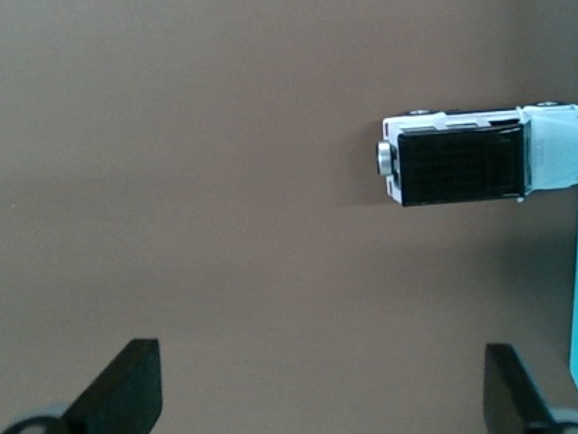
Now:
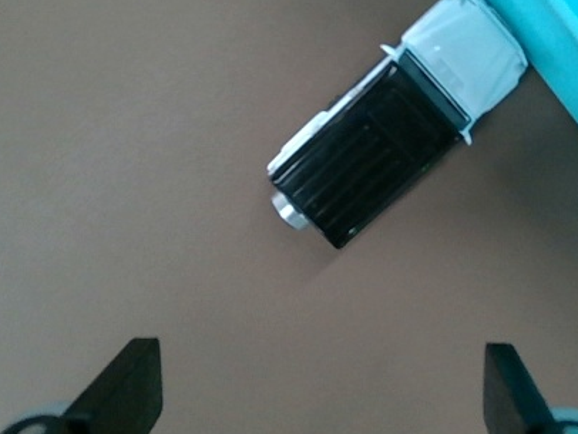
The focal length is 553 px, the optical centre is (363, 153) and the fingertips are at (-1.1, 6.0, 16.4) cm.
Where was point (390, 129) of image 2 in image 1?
[489, 161]
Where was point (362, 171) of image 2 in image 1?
[453, 171]
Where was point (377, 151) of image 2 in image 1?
[472, 168]
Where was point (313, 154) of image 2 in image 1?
[435, 141]
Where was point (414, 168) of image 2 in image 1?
[484, 194]
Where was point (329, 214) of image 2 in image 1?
[416, 181]
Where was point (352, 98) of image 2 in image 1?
[477, 123]
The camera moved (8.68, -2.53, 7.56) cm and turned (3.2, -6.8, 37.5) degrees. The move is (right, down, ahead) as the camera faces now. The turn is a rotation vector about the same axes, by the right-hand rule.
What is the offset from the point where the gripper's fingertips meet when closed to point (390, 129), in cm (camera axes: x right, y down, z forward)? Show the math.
Same point in image 1: (489, 161)
Lens distortion: small
Corrected for the turn = (489, 161) rotated by (-3.2, 6.8, -37.5) degrees = (543, 88)
Parallax in x = 543 - 390 = 153 px
Pixels from centre = 543 - 363 = 180 px
Depth = (focal length × move right - pixels from centre × move ahead) / parallax = (553 × 8.68 - 180 × 7.56) / 153 = (4800.04 - 1360.8) / 153 = 3439.24 / 153 = 22.5 cm
Right of the camera = (x - centre x) × depth / focal length = (390 - 363) × 22.5 / 553 = 1.1 cm
Down from the camera = (y - centre y) × depth / focal length = (129 - 153) × 22.5 / 553 = -1.0 cm
From the fingertips = (right, down, depth) - fingertips = (1.1, -1.0, 22.5) - (-1.1, 6.0, 16.4) = (2.2, -7.0, 6.1) cm
If I closed now, would that point be between the fingertips? no
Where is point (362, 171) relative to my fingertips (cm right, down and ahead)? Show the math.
Same point in image 1: (453, 171)
Lens distortion: small
Corrected for the turn = (453, 171) rotated by (-3.2, 6.8, -37.5) degrees = (519, 119)
Parallax in x = 519 - 362 = 157 px
Pixels from centre = 519 - 363 = 156 px
Depth = (focal length × move right - pixels from centre × move ahead) / parallax = (553 × 8.68 - 156 × 7.56) / 157 = (4800.04 - 1179.36) / 157 = 3620.68 / 157 = 23.1 cm
Right of the camera = (x - centre x) × depth / focal length = (362 - 363) × 23.1 / 553 = 0.0 cm
Down from the camera = (y - centre y) × depth / focal length = (171 - 153) × 23.1 / 553 = 0.8 cm
From the fingertips = (right, down, depth) - fingertips = (0.0, 0.8, 23.1) - (-1.1, 6.0, 16.4) = (1.1, -5.2, 6.7) cm
If I closed now, would that point be between the fingertips? no
